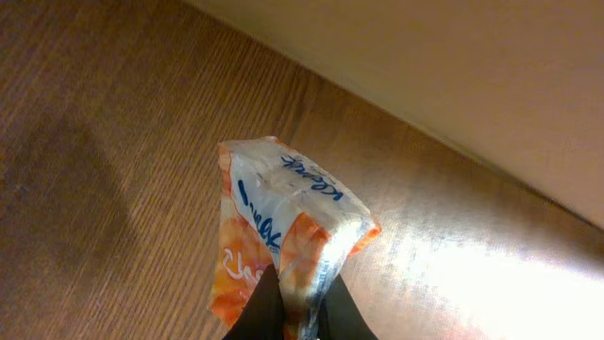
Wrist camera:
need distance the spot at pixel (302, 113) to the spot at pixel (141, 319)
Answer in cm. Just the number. 17.6
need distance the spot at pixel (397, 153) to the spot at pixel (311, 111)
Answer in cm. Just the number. 8.0
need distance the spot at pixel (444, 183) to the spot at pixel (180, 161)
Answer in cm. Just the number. 21.4
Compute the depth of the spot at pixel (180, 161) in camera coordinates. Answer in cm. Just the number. 20.7
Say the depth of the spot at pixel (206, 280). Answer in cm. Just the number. 20.1
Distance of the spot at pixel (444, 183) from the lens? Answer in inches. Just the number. 10.4
